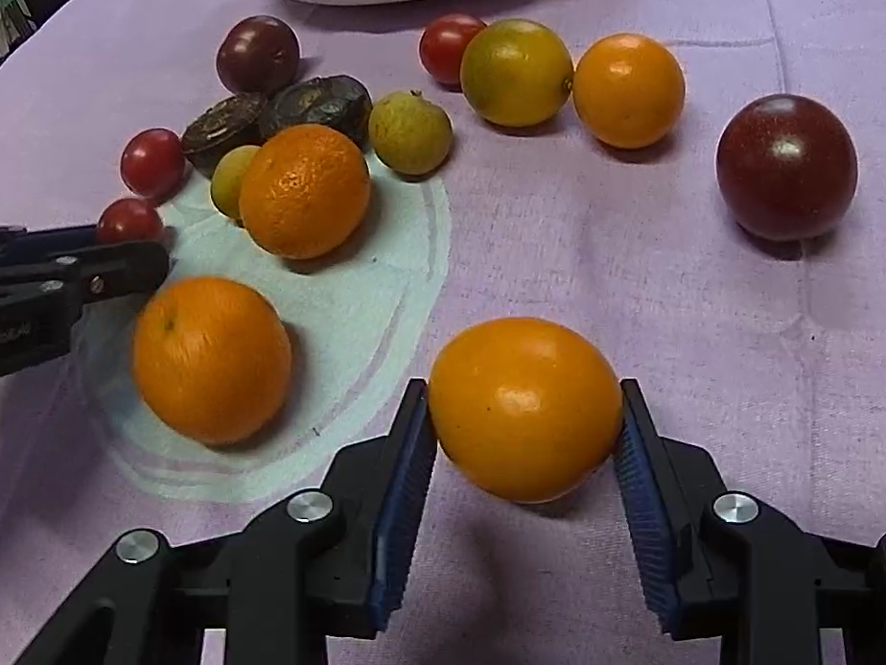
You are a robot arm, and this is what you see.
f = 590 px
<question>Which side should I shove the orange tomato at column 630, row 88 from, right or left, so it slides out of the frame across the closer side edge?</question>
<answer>left</answer>
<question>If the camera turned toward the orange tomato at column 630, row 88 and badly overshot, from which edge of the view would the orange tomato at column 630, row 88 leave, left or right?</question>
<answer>left</answer>
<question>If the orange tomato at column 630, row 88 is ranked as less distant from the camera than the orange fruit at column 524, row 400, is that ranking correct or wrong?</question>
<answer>wrong</answer>
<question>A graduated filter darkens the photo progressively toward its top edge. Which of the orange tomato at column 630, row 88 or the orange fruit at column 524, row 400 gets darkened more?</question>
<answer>the orange tomato</answer>
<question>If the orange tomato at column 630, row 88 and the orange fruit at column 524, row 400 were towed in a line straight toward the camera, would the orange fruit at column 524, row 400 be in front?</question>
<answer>yes</answer>
